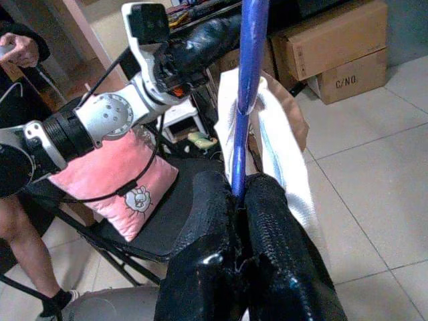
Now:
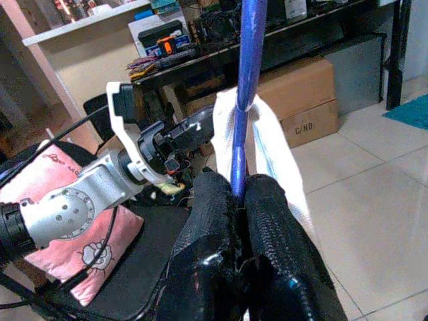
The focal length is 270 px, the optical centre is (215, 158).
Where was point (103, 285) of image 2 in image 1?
[144, 225]
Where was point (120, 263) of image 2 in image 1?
[158, 207]
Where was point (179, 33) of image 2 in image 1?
out of view
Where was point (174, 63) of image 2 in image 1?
[208, 10]
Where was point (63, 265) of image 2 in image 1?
[109, 206]
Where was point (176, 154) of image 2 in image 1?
moved
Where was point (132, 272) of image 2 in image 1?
[169, 216]
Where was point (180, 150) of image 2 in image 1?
moved
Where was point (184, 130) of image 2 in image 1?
moved
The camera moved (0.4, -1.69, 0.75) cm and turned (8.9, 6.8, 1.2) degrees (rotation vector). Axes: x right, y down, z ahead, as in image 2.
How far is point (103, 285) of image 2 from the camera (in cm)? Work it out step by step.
Same point in image 1: (144, 225)
Lens distortion: small
With the camera's turn undone = (144, 225) rotated by (-8.9, -6.8, -1.2) degrees = (105, 278)
Parallax in y = 278 − 285 = -7 px, too small to triangulate
Depth ≈ 74.7 cm
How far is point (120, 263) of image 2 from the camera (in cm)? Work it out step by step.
Same point in image 1: (158, 207)
Lens distortion: small
With the camera's turn undone = (158, 207) rotated by (-8.9, -6.8, -1.2) degrees = (122, 256)
Parallax in y = 256 − 263 = -7 px, too small to triangulate
Depth ≈ 79.3 cm
